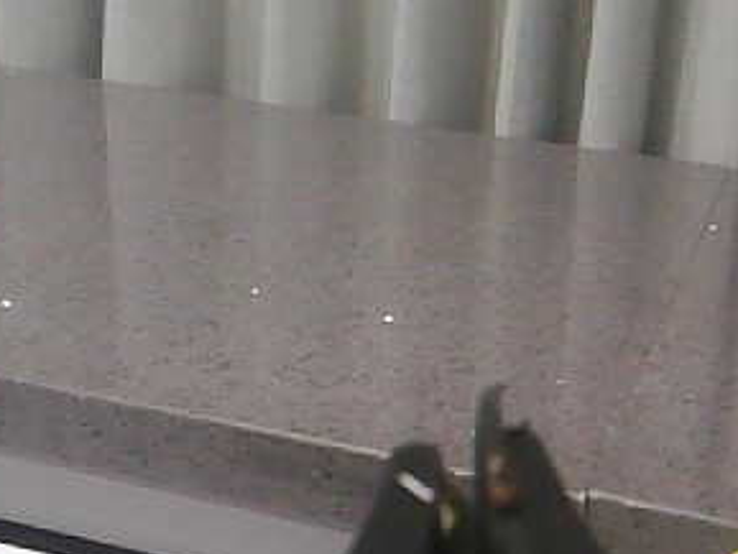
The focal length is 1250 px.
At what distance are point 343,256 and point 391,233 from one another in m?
0.057

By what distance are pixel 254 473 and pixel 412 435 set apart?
77mm

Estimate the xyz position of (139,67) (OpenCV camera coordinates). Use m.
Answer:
(-0.238, -0.218, 1.313)

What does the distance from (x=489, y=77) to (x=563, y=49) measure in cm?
8.8

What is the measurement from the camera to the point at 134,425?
0.618 m

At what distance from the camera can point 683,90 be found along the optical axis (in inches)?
44.87

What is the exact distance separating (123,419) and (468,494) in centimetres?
53.0

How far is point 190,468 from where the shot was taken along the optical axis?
0.614 metres

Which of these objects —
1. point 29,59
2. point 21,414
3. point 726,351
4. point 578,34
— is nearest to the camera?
point 21,414

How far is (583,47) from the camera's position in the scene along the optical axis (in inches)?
46.08

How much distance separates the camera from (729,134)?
1117mm

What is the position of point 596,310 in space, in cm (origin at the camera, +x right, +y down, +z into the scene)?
(13.6, 2.0, 74.9)

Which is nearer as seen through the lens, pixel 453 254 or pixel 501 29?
pixel 453 254

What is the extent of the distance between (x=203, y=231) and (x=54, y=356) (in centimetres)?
21.0

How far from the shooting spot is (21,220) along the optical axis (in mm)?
858

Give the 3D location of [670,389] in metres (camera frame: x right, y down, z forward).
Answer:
(0.156, 0.058, 0.649)

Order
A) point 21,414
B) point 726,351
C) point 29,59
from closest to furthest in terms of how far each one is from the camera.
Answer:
1. point 21,414
2. point 726,351
3. point 29,59

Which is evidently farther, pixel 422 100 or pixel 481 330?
pixel 422 100

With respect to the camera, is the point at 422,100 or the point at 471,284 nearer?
the point at 471,284

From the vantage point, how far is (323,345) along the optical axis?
68.5 centimetres

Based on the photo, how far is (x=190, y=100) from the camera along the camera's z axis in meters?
1.217

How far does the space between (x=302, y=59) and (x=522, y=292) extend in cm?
55.9

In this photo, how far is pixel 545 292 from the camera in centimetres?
77.2
